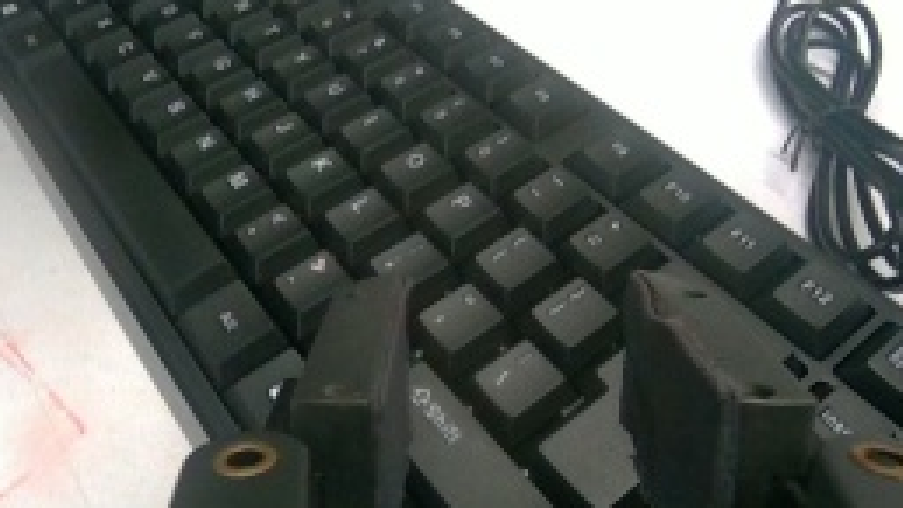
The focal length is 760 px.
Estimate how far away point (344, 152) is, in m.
0.196
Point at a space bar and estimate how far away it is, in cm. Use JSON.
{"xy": [176, 254], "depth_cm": 17.5}
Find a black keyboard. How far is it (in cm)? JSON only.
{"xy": [306, 134], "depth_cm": 19.6}
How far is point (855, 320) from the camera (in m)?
0.153
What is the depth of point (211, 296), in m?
0.166
